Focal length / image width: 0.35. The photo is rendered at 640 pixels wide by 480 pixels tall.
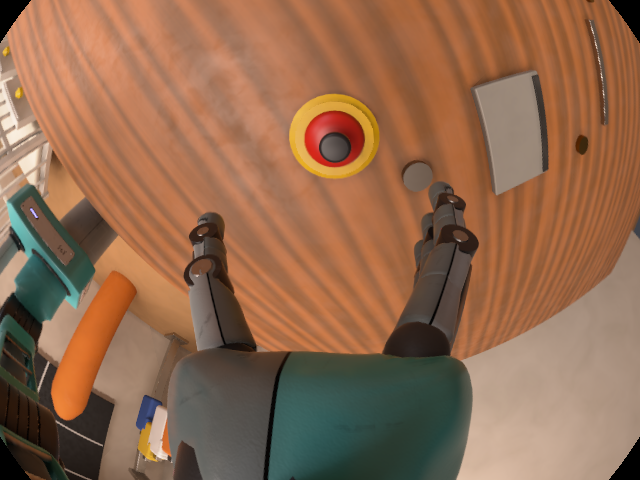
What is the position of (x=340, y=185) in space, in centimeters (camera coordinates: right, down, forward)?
(2.6, -7.0, 28.3)

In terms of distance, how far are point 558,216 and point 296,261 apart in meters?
0.542

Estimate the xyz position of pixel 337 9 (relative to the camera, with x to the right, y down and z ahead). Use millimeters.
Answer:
(18, -236, 145)

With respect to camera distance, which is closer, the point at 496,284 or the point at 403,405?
the point at 403,405

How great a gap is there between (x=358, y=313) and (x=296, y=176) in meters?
0.328

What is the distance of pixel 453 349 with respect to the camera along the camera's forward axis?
0.636 m

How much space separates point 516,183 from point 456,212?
0.292 meters

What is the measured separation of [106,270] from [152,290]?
73.5cm

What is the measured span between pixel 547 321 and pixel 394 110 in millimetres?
1855

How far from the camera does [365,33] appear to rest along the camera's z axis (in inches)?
6.37

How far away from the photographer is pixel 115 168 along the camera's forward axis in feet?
0.853

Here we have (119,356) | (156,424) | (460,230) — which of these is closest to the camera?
(460,230)

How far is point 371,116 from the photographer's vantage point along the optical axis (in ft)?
0.720

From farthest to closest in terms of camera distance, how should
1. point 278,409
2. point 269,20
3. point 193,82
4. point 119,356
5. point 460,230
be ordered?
point 119,356 → point 193,82 → point 269,20 → point 460,230 → point 278,409

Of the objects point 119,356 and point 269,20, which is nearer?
point 269,20

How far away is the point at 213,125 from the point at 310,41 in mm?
150

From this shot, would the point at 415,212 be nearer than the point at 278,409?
No

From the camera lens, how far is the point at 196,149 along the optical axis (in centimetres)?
25.2

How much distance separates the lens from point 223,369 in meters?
0.035

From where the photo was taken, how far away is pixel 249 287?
0.428m

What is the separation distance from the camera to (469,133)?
22.0 cm

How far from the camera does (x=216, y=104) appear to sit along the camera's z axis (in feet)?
0.707

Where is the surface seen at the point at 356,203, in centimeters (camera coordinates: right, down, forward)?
(4.9, -4.9, 29.9)
